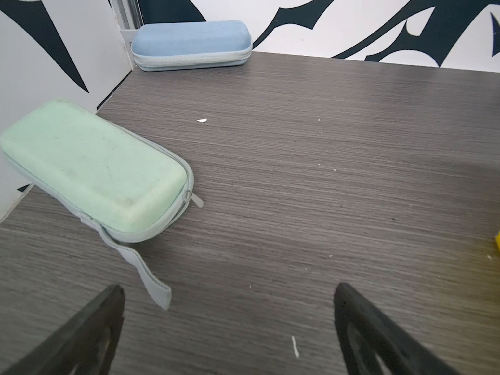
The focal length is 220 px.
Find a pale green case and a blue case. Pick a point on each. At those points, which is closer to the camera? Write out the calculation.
Pale green case: pixel (115, 178), depth ≈ 15.8 cm
Blue case: pixel (169, 46), depth ≈ 31.2 cm
Depths: 15.8 < 31.2
Closer to the camera: pale green case
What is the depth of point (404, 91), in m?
0.31
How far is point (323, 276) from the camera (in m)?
0.15
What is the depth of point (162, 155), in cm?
18.1
